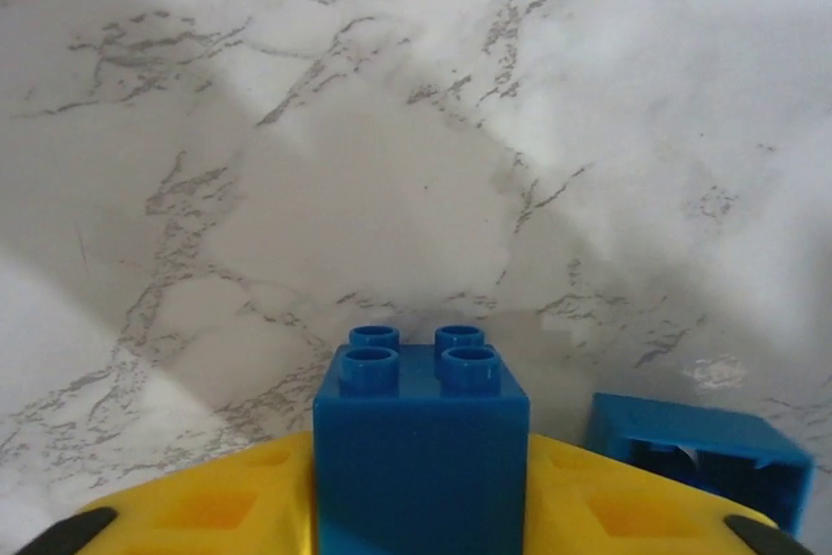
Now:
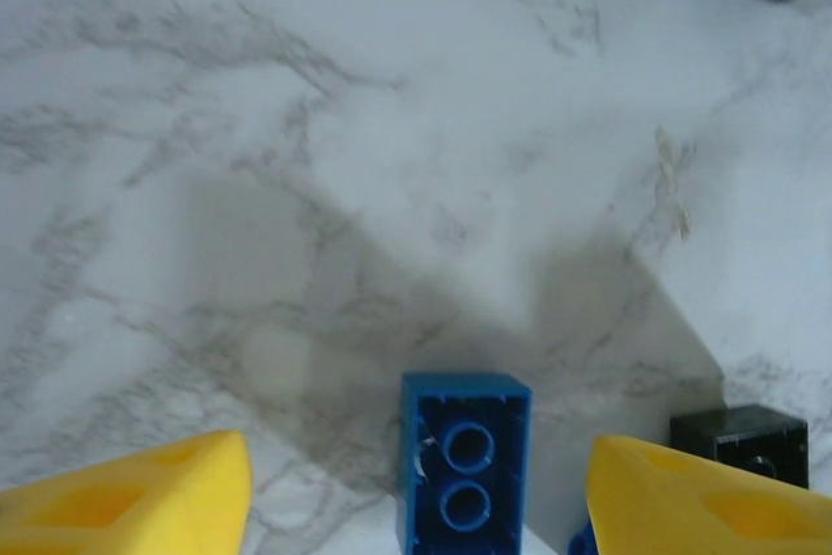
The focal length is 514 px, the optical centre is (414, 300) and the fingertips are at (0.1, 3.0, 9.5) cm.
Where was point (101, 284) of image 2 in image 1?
[229, 258]
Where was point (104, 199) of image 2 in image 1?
[235, 142]
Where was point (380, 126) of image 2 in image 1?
[623, 40]
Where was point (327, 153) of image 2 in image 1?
[543, 79]
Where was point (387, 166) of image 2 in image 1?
[630, 100]
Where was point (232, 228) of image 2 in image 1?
[402, 185]
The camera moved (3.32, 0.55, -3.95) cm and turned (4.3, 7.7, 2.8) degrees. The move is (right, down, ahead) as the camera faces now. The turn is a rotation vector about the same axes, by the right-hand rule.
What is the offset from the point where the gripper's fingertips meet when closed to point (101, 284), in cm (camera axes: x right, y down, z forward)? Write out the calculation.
Match in image 1: (229, 258)
Lens distortion: small
Corrected for the turn = (229, 258) rotated by (-4.3, -7.7, -2.8) degrees = (146, 307)
Parallax in x = 146 - 101 = 45 px
Pixels from centre = 146 - 414 = -268 px
Depth = (focal length × move right - pixels from centre × move ahead) / parallax = (514 × 3.32 - (-268) × (-3.95)) / 45 = (1706.48 - 1058.6) / 45 = 647.88 / 45 = 14.4 cm
Right of the camera = (x - centre x) × depth / focal length = (101 - 414) × 14.4 / 514 = -8.8 cm
Down from the camera = (y - centre y) × depth / focal length = (284 - 300) × 14.4 / 514 = -0.4 cm
Offset = (right, down, depth) - fingertips = (-8.8, -0.4, 14.4) - (0.1, 3.0, 9.5) = (-8.9, -3.4, 4.9) cm
Between the fingers? no
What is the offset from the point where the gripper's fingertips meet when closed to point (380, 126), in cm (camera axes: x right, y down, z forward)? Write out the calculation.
Match in image 1: (623, 40)
Lens distortion: small
Corrected for the turn = (623, 40) rotated by (-4.3, -7.7, -2.8) degrees = (530, 89)
Parallax in x = 530 - 380 = 150 px
Pixels from centre = 530 - 414 = 116 px
Depth = (focal length × move right - pixels from centre × move ahead) / parallax = (514 × 3.32 - 116 × (-3.95)) / 150 = (1706.48 - (-458.2)) / 150 = 2164.68 / 150 = 14.4 cm
Right of the camera = (x - centre x) × depth / focal length = (380 - 414) × 14.4 / 514 = -1.0 cm
Down from the camera = (y - centre y) × depth / focal length = (126 - 300) × 14.4 / 514 = -4.9 cm
Offset = (right, down, depth) - fingertips = (-1.0, -4.9, 14.4) - (0.1, 3.0, 9.5) = (-1.1, -7.9, 4.9) cm
Between the fingers? no
